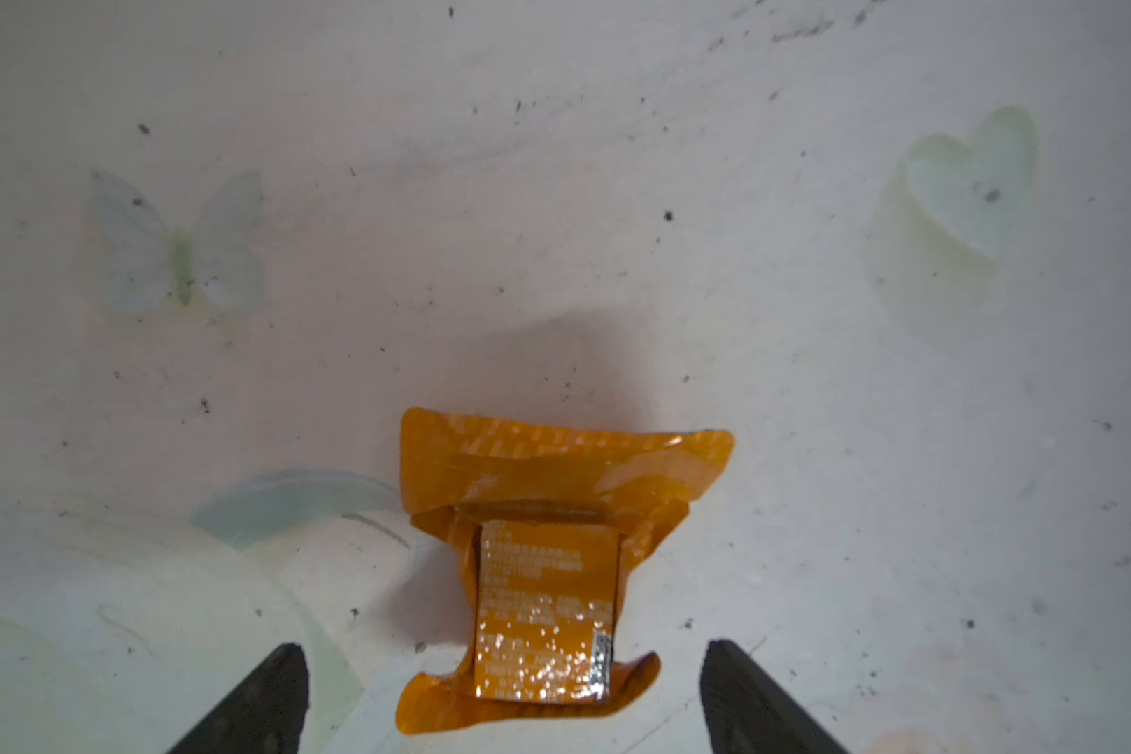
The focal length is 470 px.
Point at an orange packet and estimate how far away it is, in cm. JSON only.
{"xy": [547, 580], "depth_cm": 10.3}
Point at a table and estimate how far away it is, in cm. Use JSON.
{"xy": [797, 291], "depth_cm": 12.3}
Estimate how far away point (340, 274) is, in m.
0.118
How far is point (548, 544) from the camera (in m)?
0.102
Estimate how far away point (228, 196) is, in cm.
11.6
